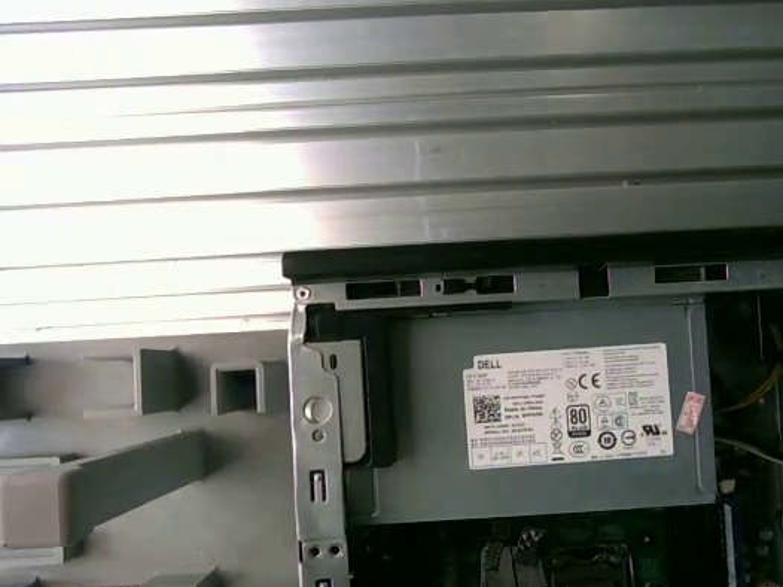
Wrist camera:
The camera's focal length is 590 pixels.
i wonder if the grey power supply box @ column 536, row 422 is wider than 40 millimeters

yes

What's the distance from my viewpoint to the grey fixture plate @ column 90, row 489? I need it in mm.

246

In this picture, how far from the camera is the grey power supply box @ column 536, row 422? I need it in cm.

22.1

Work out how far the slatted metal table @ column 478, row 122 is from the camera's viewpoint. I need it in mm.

383

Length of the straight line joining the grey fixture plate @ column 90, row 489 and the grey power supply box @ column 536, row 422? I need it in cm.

19.0

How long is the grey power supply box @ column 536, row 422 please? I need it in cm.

11.9

